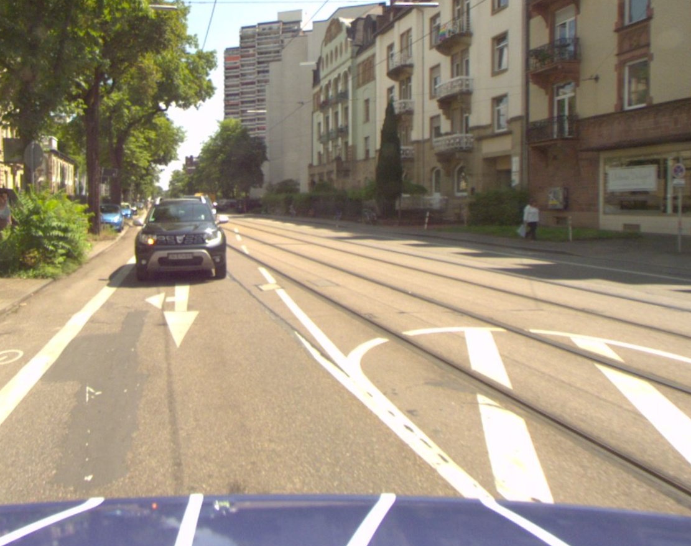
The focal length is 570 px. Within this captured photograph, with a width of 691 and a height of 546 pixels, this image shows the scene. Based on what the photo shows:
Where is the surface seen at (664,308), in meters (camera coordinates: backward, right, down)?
(-10.17, 4.51, 0.46)

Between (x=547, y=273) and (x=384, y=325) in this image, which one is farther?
(x=547, y=273)

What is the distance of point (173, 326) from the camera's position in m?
7.42

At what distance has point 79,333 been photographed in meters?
6.86

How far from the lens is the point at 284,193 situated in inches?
2277

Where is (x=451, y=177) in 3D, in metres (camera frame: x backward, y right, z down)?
(-39.28, 6.27, -6.28)

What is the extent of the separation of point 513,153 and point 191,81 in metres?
17.8

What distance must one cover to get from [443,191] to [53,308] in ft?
115

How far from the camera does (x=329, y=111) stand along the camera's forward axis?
61.7 m

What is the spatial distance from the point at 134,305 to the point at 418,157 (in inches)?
1447

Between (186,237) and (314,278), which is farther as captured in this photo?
(314,278)

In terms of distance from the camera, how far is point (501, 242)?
2373 cm

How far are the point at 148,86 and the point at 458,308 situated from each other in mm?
21170

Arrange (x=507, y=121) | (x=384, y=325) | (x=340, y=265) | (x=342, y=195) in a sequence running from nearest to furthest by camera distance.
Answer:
1. (x=384, y=325)
2. (x=340, y=265)
3. (x=507, y=121)
4. (x=342, y=195)

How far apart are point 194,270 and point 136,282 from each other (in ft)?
5.80

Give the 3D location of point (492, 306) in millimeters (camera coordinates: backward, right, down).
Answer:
(-9273, 1972, 443)

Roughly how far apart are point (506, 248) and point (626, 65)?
10.6 m

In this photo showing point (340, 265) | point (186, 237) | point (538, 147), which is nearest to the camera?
point (186, 237)

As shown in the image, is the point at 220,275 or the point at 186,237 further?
the point at 220,275

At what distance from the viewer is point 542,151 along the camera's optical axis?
102 ft

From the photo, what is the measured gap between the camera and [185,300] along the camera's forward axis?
368 inches

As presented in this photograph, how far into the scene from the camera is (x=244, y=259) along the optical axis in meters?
15.1

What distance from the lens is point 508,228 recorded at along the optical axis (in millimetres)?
27823
